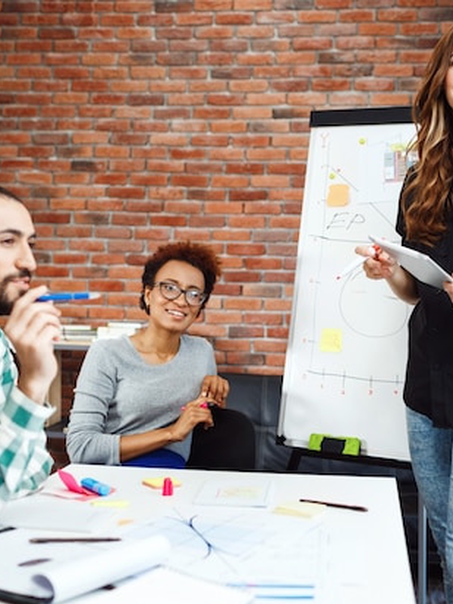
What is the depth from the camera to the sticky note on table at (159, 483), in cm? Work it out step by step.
Edges: (141, 484), (181, 482)
Real size across the view ≈ 8.2 cm
Size in pixels = √((181 − 141)² + (484 − 482)²) = 40 px
Focal length ≈ 720 px
Distance from the camera = focal length × real size / size in pixels = 720 × 8.2 / 40 = 147.6 cm
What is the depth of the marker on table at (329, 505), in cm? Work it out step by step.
Edges: (298, 500), (368, 509)
Real size across the view ≈ 13.6 cm
Size in pixels = √((368 − 298)² + (509 − 500)²) = 71 px
Distance from the camera = focal length × real size / size in pixels = 720 × 13.6 / 71 = 137.9 cm
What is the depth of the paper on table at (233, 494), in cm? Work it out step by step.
Edges: (197, 492), (272, 494)
Real size across the view ≈ 14.9 cm
Size in pixels = √((272 − 197)² + (494 − 492)²) = 75 px
Distance from the camera = focal length × real size / size in pixels = 720 × 14.9 / 75 = 143.0 cm
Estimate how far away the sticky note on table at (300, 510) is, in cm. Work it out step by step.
Edges: (274, 506), (320, 513)
Real size across the view ≈ 8.7 cm
Size in pixels = √((320 − 274)² + (513 − 506)²) = 47 px
Distance from the camera = focal length × real size / size in pixels = 720 × 8.7 / 47 = 133.3 cm
